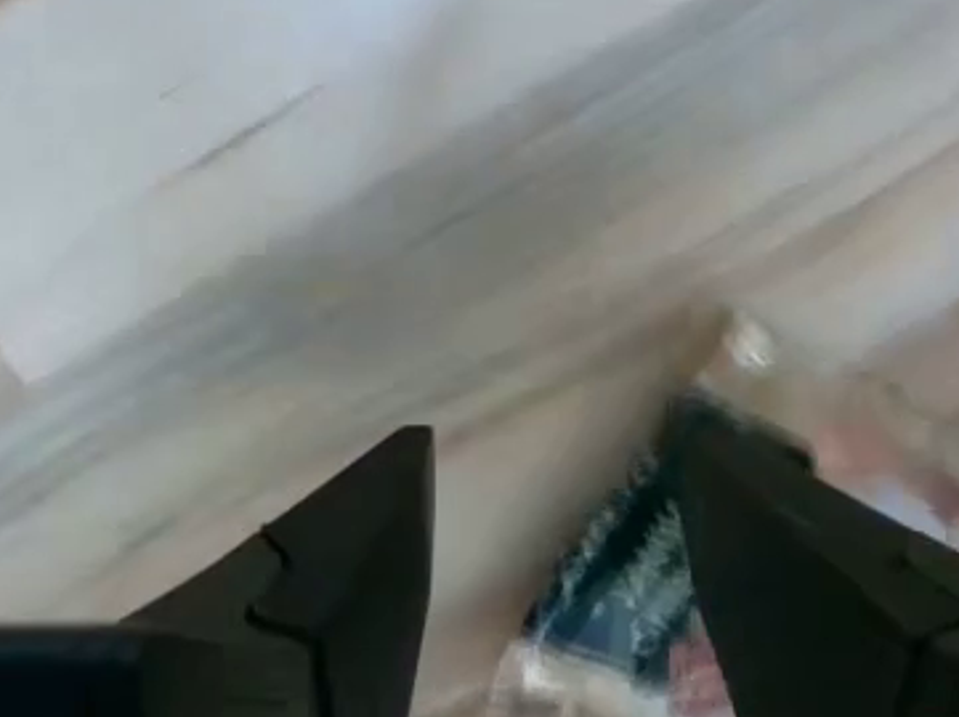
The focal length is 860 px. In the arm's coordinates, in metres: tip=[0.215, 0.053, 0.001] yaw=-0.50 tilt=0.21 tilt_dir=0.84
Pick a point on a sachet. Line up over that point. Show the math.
Sachet: pixel (617, 596)
Going straight down, the gripper lands at: (551, 439)
Offset right in the picture ≈ 0.010 m
Offset up in the picture ≈ -0.024 m
Picture right, in the arm's axes = (cos(yaw), sin(yaw)) = (cos(-0.50), sin(-0.50)) = (0.878, -0.479)
Picture up, in the arm's axes = (-sin(yaw), cos(yaw)) = (0.479, 0.878)
Move = offset right · picture right + offset up · picture up = 0.010 · (0.878, -0.479) + (-0.024) · (0.479, 0.878) = (-0.003, -0.026) m
Target = tip + move = (0.215, 0.053) + (-0.003, -0.026) = (0.212, 0.027) m
Length of the move = √((-0.003)² + (-0.026)²) = 0.026 m
Lined up already (within 0.02 m)? 0.026 ≥ 0.02, so no
